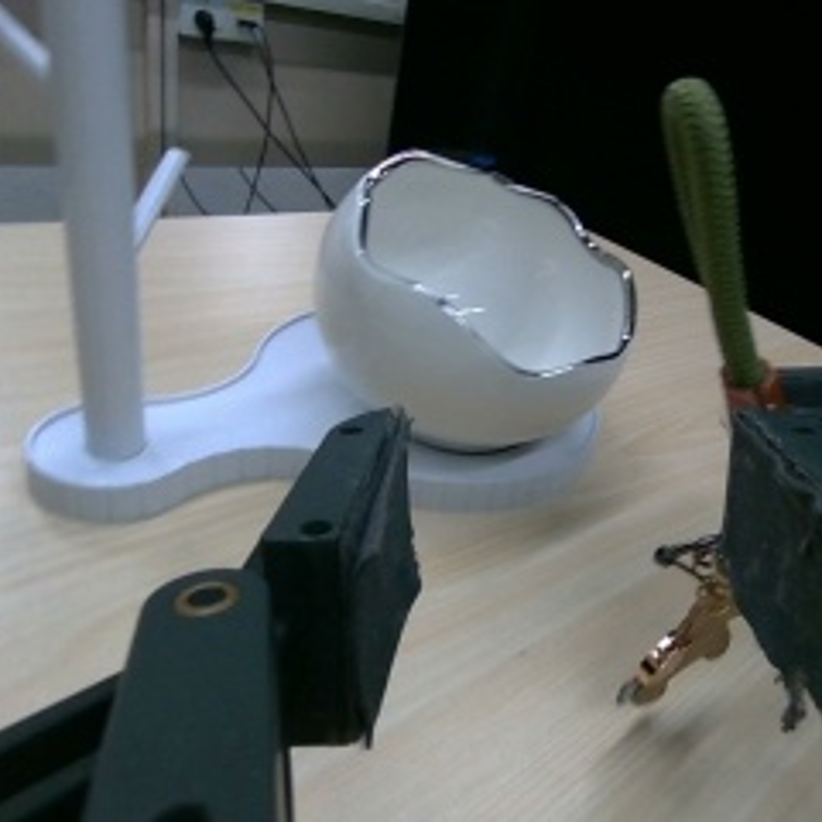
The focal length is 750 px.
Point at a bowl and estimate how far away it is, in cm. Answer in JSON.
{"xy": [532, 333], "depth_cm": 35.7}
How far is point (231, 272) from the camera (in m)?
0.46
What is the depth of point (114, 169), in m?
0.21
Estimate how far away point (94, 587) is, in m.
0.23
